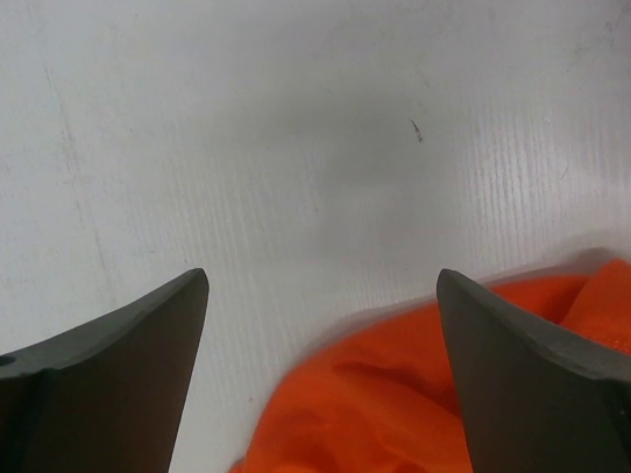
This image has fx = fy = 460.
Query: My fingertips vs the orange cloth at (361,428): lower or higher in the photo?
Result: higher
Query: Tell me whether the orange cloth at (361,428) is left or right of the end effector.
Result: right
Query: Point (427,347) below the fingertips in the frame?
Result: yes
